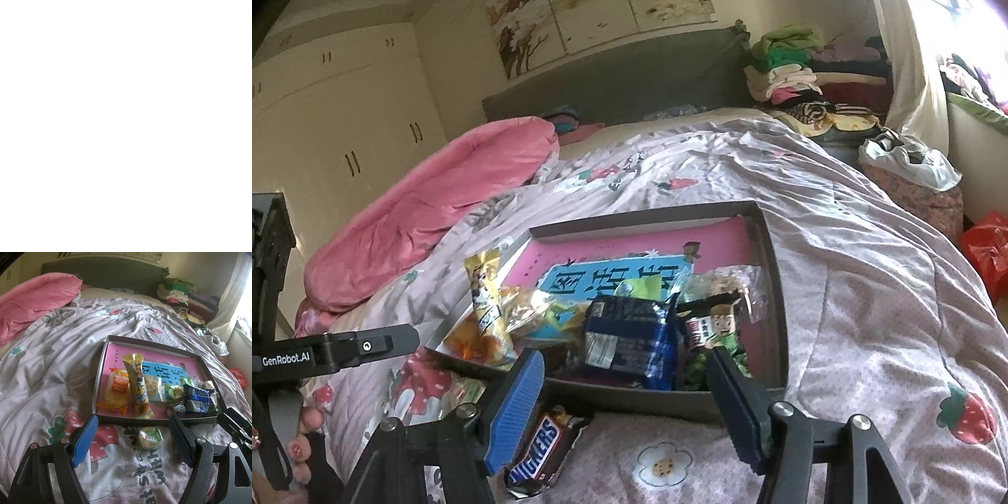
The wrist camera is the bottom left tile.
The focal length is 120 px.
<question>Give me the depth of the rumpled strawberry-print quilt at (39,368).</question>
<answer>Looks like 0.216 meters.</answer>
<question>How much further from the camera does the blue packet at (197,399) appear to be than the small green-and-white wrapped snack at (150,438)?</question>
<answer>Roughly 0.046 meters farther from the camera.</answer>
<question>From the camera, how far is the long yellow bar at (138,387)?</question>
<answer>The depth is 0.180 meters.</answer>
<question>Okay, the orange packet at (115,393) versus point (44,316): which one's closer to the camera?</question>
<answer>The orange packet at (115,393).</answer>
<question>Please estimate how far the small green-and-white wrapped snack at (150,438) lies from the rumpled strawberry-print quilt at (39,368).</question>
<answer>0.260 meters</answer>
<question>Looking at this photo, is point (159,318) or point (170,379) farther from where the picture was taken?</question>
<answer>That would be point (159,318).</answer>
